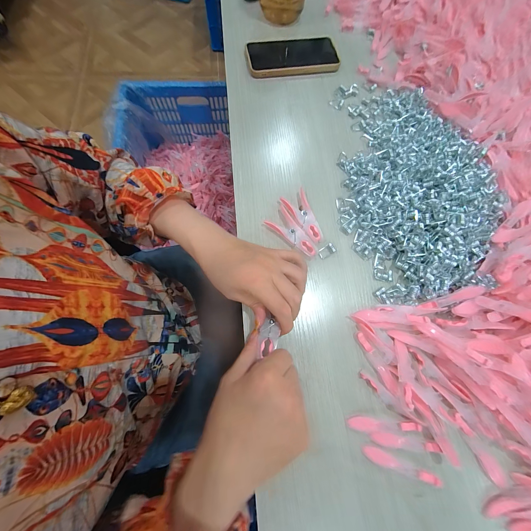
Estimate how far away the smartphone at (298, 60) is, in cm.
40.1
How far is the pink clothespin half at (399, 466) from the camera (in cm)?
23.7
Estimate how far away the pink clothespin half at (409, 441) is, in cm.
24.0
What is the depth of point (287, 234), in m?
0.30
